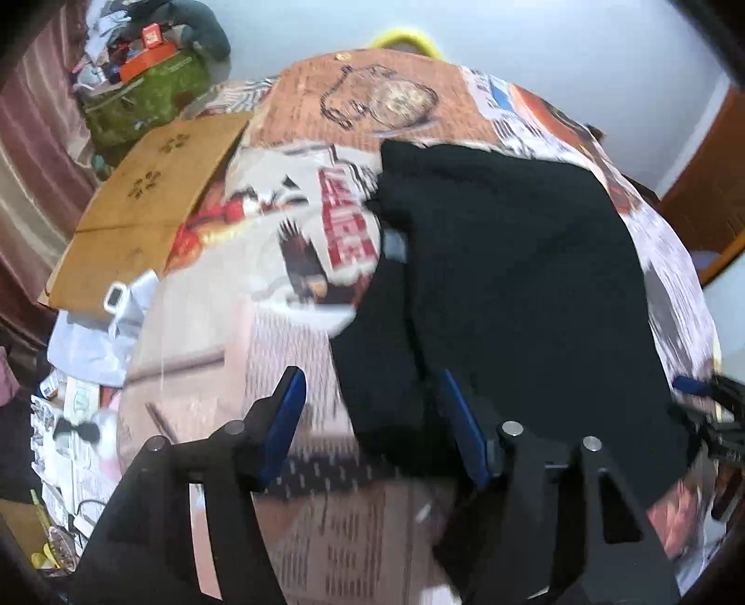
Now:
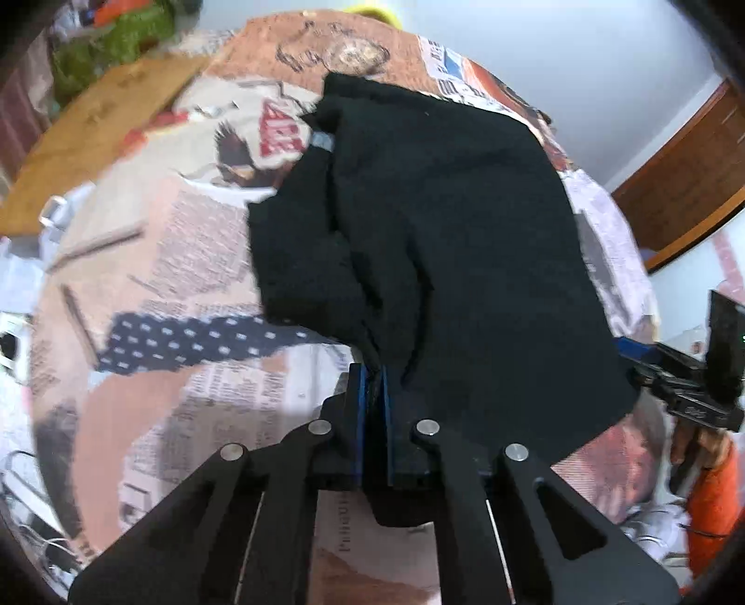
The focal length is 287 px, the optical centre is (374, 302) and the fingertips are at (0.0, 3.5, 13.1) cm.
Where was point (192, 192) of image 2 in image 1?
[268, 317]
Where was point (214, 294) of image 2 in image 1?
[308, 427]
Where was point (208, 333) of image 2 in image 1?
[310, 467]
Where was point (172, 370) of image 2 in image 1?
[282, 502]
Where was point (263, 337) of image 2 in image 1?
[362, 470]
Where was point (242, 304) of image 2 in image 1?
[337, 438]
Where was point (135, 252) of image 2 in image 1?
[221, 381]
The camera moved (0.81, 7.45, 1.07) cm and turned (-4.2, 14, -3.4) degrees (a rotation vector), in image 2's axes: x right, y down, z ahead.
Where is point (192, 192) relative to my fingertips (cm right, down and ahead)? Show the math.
Same point in image 1: (268, 317)
Lens distortion: too large to triangulate
Depth by eye ≈ 18.0 cm
Right of the camera ≈ -14.3 cm
Down from the camera ≈ -8.6 cm
From the fingertips = (right, down, depth) - fingertips = (-14.3, -8.6, 18.0) - (0.0, 3.5, 13.1) = (-14.3, -12.1, 4.9) cm
Between the fingers? no
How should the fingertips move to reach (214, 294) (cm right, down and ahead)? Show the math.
Same point in image 1: (308, 427)
Lens distortion: too large to triangulate
Depth by eye ≈ 15.9 cm
Right of the camera ≈ -10.0 cm
Down from the camera ≈ -0.5 cm
From the fingertips = (right, down, depth) - fingertips = (-10.0, -0.5, 15.9) - (0.0, 3.5, 13.1) = (-10.0, -4.0, 2.8) cm
Between the fingers? no
